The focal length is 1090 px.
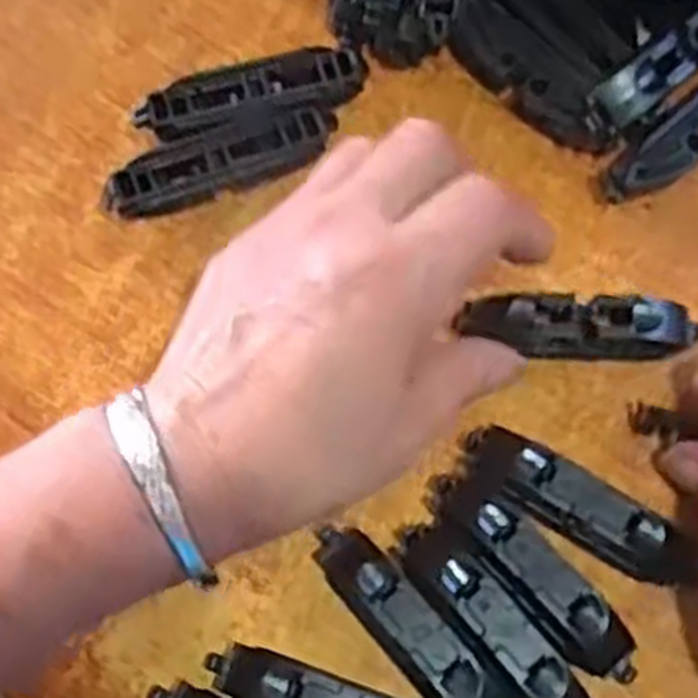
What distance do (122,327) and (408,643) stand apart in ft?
0.468

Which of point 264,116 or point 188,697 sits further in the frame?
point 264,116

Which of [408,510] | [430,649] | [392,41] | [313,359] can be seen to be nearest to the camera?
[313,359]

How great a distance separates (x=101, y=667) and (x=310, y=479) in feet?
0.339

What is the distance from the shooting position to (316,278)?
290 mm

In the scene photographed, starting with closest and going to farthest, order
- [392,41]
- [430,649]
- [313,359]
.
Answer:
[313,359], [430,649], [392,41]

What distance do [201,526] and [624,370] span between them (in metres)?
0.169

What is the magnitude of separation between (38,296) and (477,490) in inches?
6.36

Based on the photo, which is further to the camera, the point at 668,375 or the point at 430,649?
the point at 668,375

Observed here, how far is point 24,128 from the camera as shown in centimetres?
39.2

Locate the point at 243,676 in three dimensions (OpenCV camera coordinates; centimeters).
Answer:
(-3.2, 9.9, 32.1)

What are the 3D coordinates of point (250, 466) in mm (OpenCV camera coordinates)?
(-26, 31, 280)

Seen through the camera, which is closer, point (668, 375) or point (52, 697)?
point (52, 697)

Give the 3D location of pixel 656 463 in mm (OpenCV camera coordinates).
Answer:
(101, 38, 364)

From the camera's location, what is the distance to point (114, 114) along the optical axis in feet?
1.296

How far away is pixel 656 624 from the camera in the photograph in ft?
1.139

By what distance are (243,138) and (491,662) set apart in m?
0.192

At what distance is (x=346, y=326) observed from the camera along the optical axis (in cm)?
28.2

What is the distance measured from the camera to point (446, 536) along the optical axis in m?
0.338

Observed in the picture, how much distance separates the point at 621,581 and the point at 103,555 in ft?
0.559

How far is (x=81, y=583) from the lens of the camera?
274 millimetres

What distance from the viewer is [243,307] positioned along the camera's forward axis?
11.70 inches

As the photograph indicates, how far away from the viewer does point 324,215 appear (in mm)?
303
